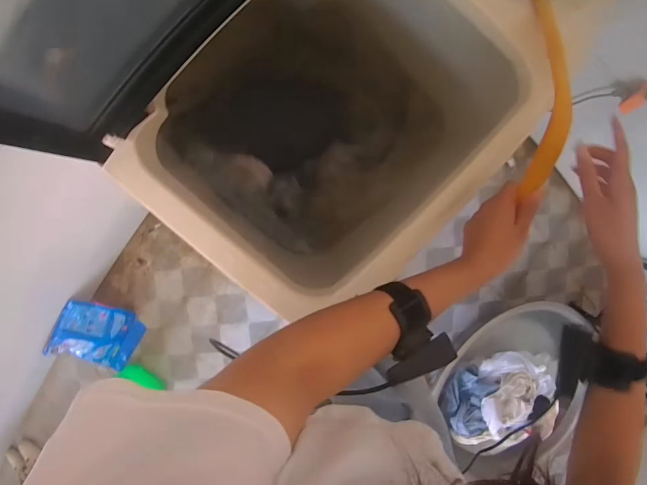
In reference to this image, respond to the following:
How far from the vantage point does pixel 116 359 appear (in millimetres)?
1323

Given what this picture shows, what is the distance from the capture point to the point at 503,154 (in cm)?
47.8

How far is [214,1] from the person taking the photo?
38.5cm

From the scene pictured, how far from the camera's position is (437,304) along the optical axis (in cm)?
37.6

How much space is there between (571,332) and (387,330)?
0.19 m

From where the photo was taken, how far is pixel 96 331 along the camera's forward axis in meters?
1.19

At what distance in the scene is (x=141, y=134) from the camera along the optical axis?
42.3cm

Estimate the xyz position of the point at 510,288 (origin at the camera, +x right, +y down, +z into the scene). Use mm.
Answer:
(692, 150, 1389)

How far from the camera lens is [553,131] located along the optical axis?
14.96 inches

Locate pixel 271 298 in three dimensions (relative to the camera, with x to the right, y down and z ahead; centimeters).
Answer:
(-5.9, 6.4, 45.9)

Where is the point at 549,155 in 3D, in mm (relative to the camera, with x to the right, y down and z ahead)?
(245, -99, 389)

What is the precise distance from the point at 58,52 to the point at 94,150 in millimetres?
122

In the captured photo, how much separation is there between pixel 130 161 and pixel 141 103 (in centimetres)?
6.8

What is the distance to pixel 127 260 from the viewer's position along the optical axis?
128.5 centimetres

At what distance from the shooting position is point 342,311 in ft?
1.15

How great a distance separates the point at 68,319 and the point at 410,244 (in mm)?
1125
